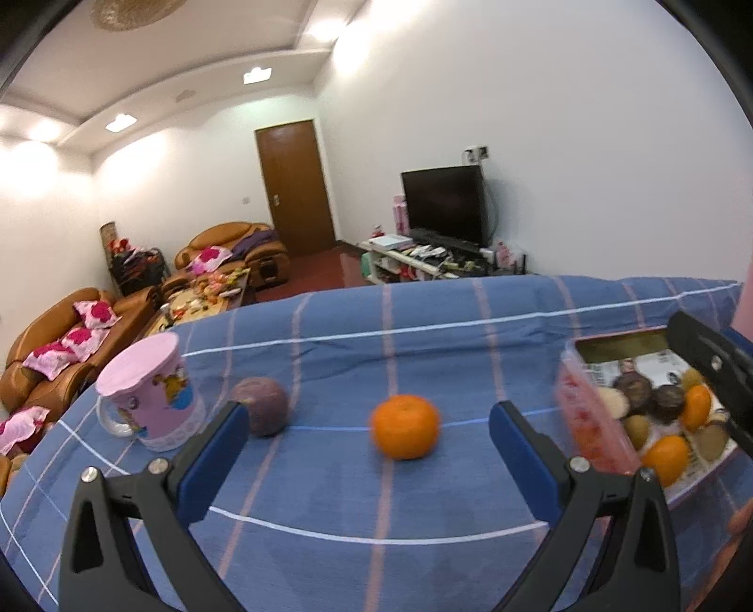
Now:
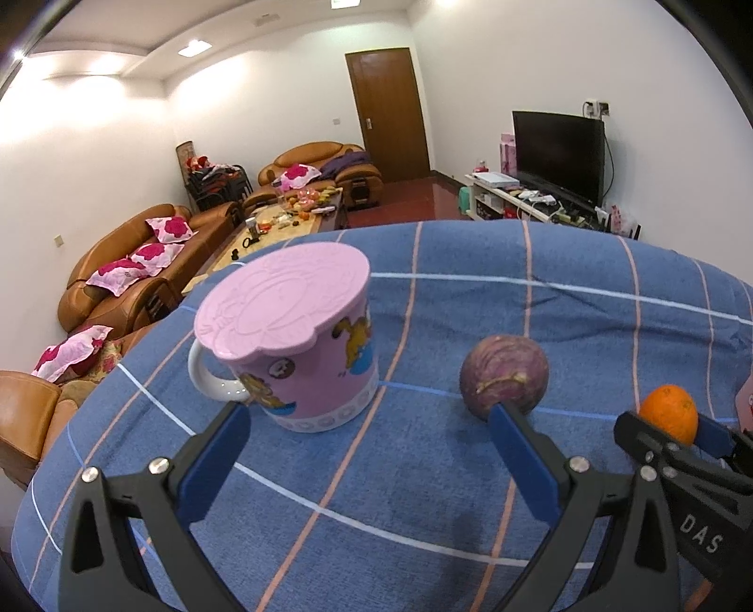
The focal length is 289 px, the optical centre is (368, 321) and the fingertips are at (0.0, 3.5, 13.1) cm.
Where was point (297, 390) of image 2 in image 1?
[145, 418]
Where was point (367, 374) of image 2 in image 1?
[187, 410]
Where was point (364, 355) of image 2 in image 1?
[181, 397]
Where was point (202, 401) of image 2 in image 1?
[110, 439]
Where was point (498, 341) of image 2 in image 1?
[245, 382]
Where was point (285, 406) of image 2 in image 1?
[142, 430]
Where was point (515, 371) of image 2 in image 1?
[245, 397]
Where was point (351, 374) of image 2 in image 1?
[174, 409]
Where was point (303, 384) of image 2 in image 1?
[147, 414]
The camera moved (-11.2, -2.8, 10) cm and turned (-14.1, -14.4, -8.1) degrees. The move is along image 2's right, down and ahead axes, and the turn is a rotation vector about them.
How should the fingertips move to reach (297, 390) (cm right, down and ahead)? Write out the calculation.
Match in image 1: (145, 418)
Lens distortion: too large to triangulate
Depth by eye ≈ 13.7 cm
Right of the camera ≈ -3.5 cm
Down from the camera ≈ 3.4 cm
Offset = (right, down, depth) - fingertips = (-3.5, 3.4, 13.7) - (0.0, 3.5, 13.1) = (-3.5, -0.1, 0.6) cm
Between the fingers? maybe
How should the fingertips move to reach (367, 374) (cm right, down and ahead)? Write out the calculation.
Match in image 1: (187, 410)
Lens distortion: too large to triangulate
Depth by eye ≈ 16.7 cm
Right of the camera = (x - centre x) × depth / focal length = (367 - 368) × 16.7 / 289 = -0.1 cm
Down from the camera = (y - centre y) × depth / focal length = (374 - 321) × 16.7 / 289 = 3.1 cm
Offset = (right, down, depth) - fingertips = (-0.1, 3.1, 16.7) - (0.0, 3.5, 13.1) = (-0.1, -0.4, 3.6) cm
Between the fingers? no
